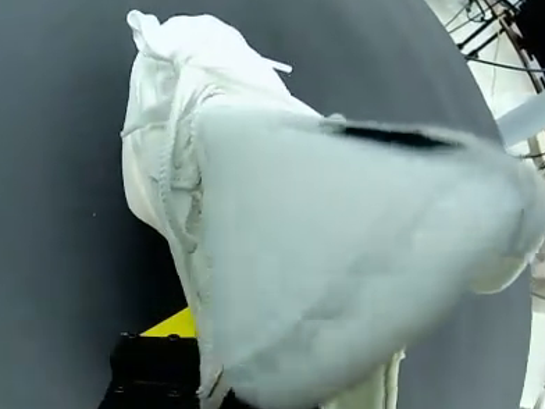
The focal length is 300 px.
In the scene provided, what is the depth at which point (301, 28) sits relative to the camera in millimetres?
235

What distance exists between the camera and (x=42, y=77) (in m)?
0.15

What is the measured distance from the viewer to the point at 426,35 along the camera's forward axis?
0.31 metres

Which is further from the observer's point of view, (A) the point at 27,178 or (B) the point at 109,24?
(B) the point at 109,24

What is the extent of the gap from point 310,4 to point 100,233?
0.926 feet

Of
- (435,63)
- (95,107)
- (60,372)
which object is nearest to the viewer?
(60,372)

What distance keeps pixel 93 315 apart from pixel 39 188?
8.9 cm

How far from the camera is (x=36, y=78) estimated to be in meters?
0.15

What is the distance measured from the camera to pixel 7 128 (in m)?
0.14

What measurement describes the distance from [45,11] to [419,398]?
0.49 meters

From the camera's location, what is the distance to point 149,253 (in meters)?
0.16

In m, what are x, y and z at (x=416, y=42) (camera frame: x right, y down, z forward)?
(0.191, -0.193, 0.294)

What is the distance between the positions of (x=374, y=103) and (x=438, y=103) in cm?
10.5

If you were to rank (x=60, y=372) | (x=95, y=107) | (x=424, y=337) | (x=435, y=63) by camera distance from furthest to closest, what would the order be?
(x=435, y=63) > (x=424, y=337) > (x=95, y=107) > (x=60, y=372)

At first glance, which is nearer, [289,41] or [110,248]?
[110,248]

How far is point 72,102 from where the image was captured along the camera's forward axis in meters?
0.16

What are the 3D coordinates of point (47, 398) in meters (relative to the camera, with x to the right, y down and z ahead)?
(-0.135, 0.132, 0.117)

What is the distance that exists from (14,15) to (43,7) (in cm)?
3.4

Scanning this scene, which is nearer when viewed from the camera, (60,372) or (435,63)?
(60,372)

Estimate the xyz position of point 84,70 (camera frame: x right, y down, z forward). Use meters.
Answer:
(-0.134, -0.101, 0.167)

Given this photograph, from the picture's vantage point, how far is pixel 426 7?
0.34 meters

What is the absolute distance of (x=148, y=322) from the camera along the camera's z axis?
0.15 m

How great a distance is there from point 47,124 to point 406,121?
296mm
